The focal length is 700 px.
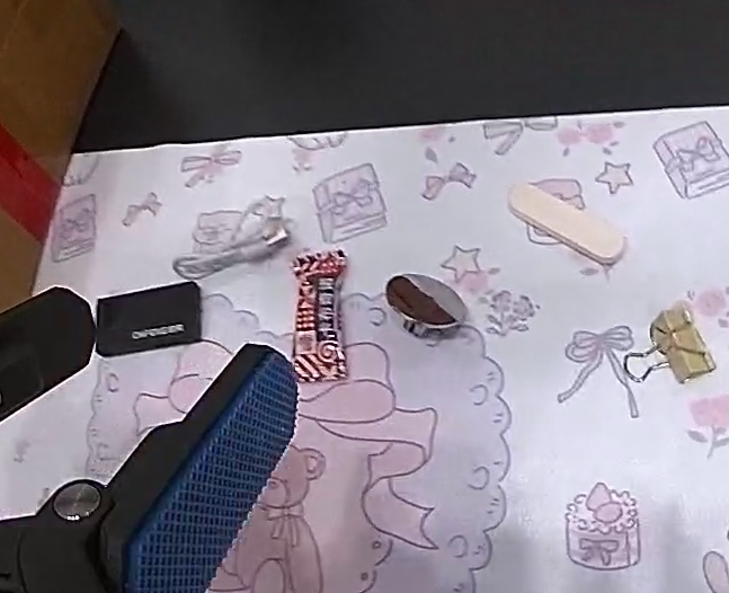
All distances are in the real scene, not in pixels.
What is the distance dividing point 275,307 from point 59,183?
198 millimetres

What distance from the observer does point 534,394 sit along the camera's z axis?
31.1cm

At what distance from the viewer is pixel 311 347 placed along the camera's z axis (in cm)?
34.4

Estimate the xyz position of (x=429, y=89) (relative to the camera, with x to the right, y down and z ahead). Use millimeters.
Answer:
(36, -120, 395)

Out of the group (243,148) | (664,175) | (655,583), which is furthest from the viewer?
(243,148)

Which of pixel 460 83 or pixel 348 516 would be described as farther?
pixel 460 83

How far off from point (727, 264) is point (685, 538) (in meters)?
0.14

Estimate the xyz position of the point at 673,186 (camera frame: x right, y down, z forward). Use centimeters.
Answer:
(15.7, -5.5, 32.8)

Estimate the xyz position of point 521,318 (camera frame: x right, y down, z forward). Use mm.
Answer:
(74, 11, 326)

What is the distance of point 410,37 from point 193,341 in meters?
0.23

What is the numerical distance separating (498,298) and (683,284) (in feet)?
0.29

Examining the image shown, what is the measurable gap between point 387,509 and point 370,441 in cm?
3.3

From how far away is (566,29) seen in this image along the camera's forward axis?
386mm

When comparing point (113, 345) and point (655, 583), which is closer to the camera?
point (655, 583)

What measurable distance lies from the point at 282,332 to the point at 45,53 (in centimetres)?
25.3

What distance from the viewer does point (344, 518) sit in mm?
316

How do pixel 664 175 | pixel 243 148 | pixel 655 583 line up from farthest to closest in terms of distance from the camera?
pixel 243 148 → pixel 664 175 → pixel 655 583

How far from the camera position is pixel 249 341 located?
1.190 ft

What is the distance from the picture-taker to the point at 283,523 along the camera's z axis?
1.059ft

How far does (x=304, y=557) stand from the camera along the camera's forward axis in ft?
1.03

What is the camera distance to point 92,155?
0.45 metres

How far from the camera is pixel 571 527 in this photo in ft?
0.93

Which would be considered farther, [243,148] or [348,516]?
[243,148]
